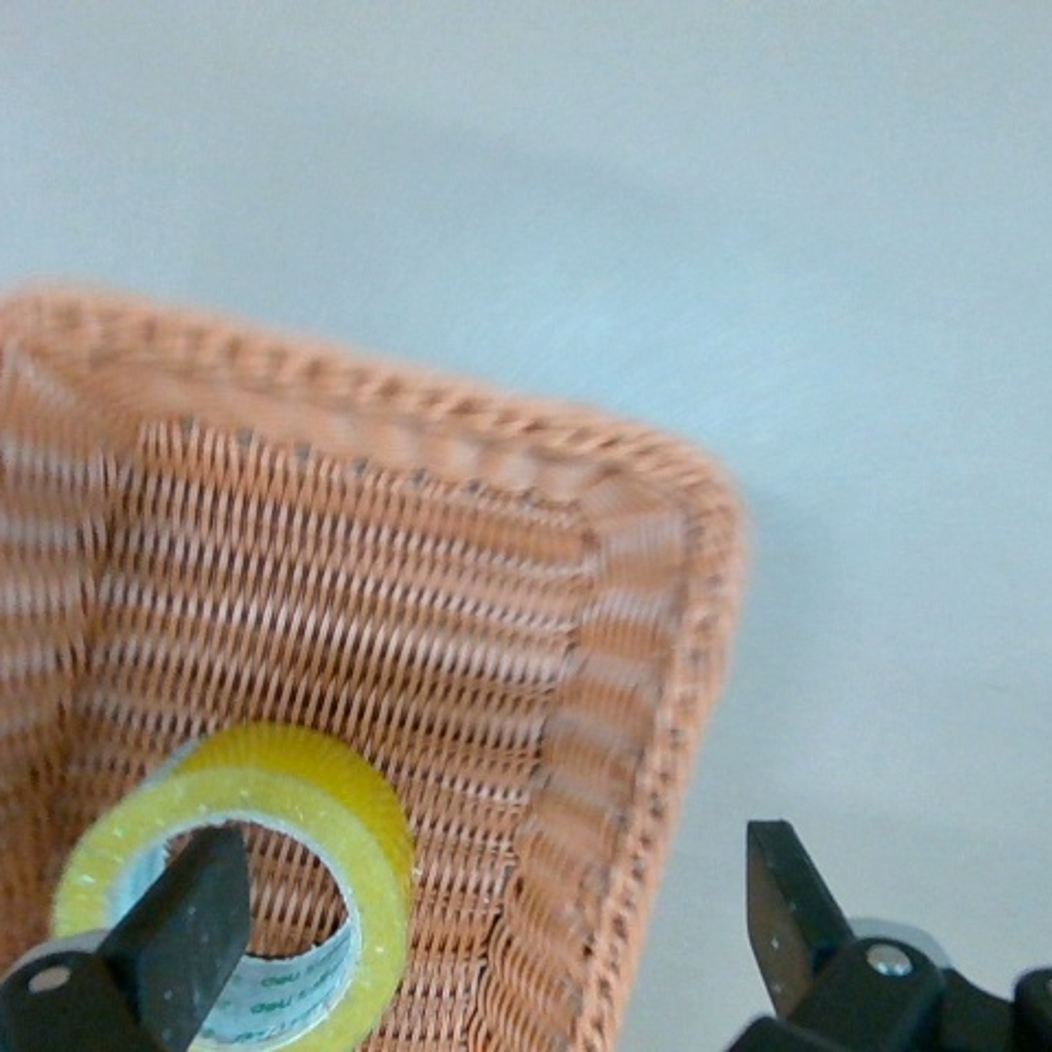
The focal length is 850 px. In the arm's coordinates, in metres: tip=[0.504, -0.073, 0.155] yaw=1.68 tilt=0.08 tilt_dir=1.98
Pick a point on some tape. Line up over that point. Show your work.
Tape: at (288, 779)
Going straight down, the gripper lands at: (489, 651)
Gap right in the image ≈ -0.061 m
Gap up in the image ≈ -0.022 m
Image right, in the arm's axes = (cos(yaw), sin(yaw)) = (cos(1.68), sin(1.68)) = (-0.109, 0.994)
Image up, in the arm's axes = (-sin(yaw), cos(yaw)) = (-0.994, -0.109)
Move = gap right × image right + gap up × image up = -0.061 × (-0.109, 0.994) + (-0.022) × (-0.994, -0.109) = (0.029, -0.058) m
New position = tip + move = (0.504, -0.073) + (0.029, -0.058) = (0.533, -0.131) m
Length of the move = √(0.029² + (-0.058)²) = 0.065 m
Lined up before moving (within 0.02 m)? 0.065 ≥ 0.02, so no
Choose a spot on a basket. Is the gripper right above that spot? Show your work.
Basket: at (185, 524)
Going straight down, the gripper lands at: (489, 651)
Gap right in the image ≈ -0.108 m
Gap up in the image ≈ 0.050 m
Image right, in the arm's axes = (cos(yaw), sin(yaw)) = (cos(1.68), sin(1.68)) = (-0.109, 0.994)
Image up, in the arm's axes = (-sin(yaw), cos(yaw)) = (-0.994, -0.109)
Move = gap right × image right + gap up × image up = -0.108 × (-0.109, 0.994) + 0.050 × (-0.994, -0.109) = (-0.038, -0.113) m
New position = tip + move = (0.504, -0.073) + (-0.038, -0.113) = (0.466, -0.186) m
Length of the move = √((-0.038)² + (-0.113)²) = 0.119 m
Lined up (within 0.02 m)? 0.119 ≥ 0.02, so no
